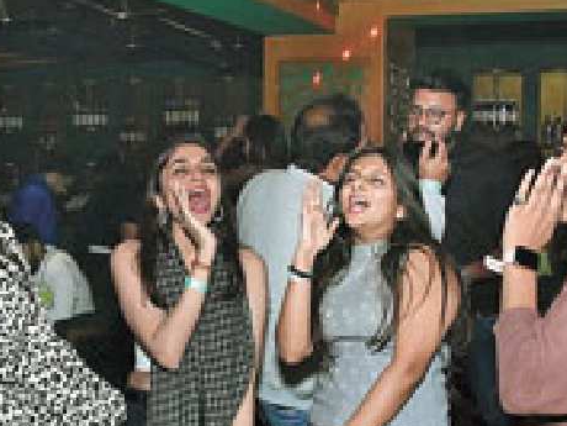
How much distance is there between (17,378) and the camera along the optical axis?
80.4 inches

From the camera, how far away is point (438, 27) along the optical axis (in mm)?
9660

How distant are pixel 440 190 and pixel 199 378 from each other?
156cm

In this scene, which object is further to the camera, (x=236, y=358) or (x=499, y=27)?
(x=499, y=27)

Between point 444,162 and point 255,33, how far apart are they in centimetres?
440

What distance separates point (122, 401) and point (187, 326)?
375 mm

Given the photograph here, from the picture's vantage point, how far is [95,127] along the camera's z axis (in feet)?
31.4

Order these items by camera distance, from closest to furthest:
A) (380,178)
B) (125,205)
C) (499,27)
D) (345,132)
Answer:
(380,178) < (345,132) < (125,205) < (499,27)

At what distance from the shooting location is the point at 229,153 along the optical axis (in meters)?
4.12

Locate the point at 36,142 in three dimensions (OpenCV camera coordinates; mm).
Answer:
(-2299, -655, 9479)

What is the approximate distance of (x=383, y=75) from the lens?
305 inches

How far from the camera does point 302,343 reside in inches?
104

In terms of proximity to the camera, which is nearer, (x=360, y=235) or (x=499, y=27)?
(x=360, y=235)

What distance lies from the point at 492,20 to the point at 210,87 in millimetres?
2530

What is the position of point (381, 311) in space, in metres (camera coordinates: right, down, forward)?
(0.23, 0.24, 2.46)

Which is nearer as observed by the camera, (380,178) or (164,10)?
(380,178)

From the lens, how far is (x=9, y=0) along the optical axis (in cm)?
540

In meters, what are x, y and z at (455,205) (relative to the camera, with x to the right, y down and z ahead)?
(0.65, -0.03, 3.95)

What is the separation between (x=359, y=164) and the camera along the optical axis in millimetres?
2652

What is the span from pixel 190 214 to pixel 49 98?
7306mm

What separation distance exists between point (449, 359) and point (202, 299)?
636mm

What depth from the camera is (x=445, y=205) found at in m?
3.94

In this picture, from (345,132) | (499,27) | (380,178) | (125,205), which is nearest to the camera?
(380,178)
